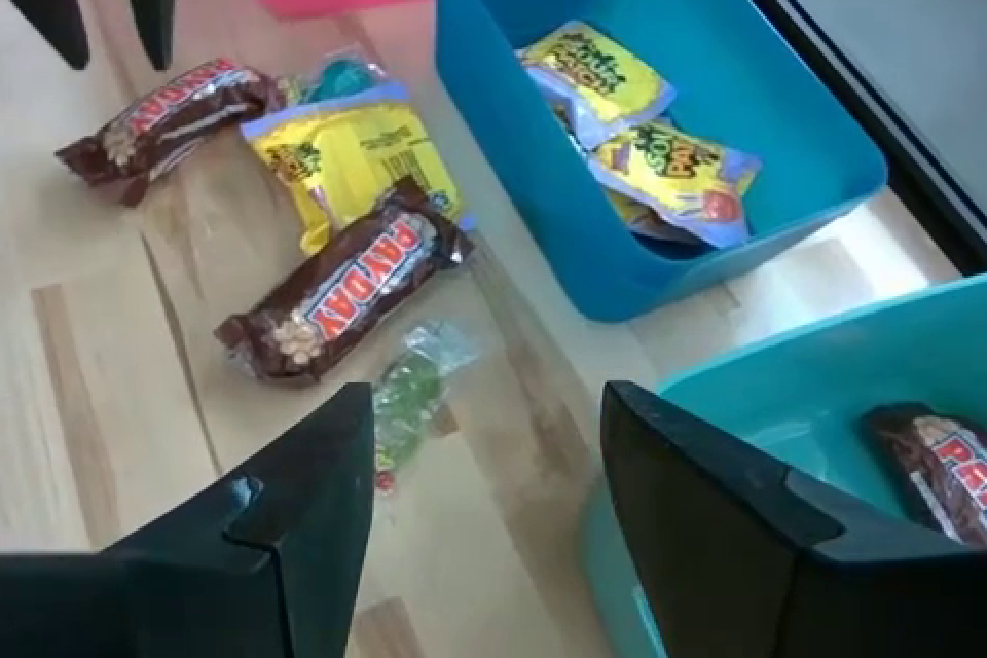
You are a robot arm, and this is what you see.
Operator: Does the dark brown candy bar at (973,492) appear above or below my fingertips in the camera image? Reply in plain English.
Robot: In the camera image, the dark brown candy bar at (973,492) is below the fingertips.
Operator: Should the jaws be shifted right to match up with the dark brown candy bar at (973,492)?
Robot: yes
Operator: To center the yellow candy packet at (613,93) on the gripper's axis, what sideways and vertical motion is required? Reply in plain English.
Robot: That's 7.2 cm to the right and 3.7 cm up.
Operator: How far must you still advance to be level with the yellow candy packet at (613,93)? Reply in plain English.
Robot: 24.7 cm more.
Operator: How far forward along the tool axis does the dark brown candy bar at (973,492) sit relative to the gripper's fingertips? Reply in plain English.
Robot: About 11.1 cm along the axis.
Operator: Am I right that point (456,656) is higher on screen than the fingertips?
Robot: No.
